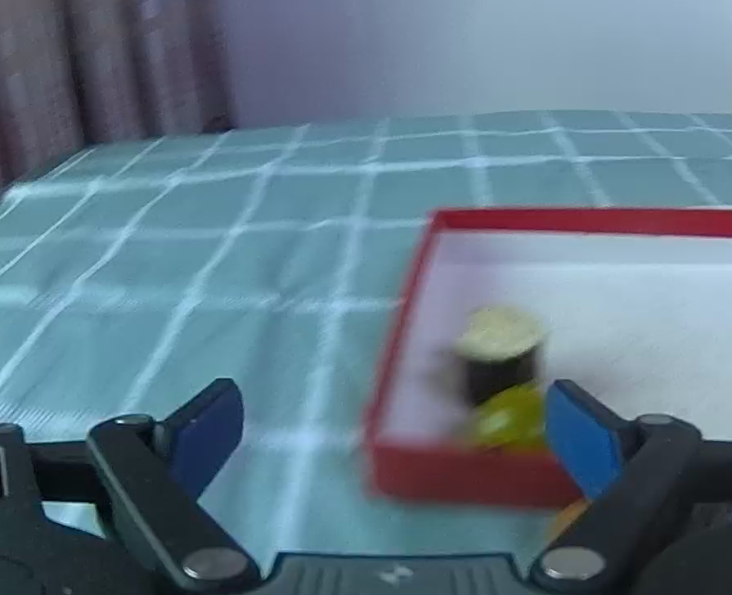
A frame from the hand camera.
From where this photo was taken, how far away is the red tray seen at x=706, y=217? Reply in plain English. Approximately 31.4 centimetres.
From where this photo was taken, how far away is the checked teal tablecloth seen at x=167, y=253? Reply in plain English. Approximately 40.5 centimetres.
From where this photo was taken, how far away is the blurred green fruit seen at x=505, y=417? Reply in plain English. Approximately 20.3 centimetres.
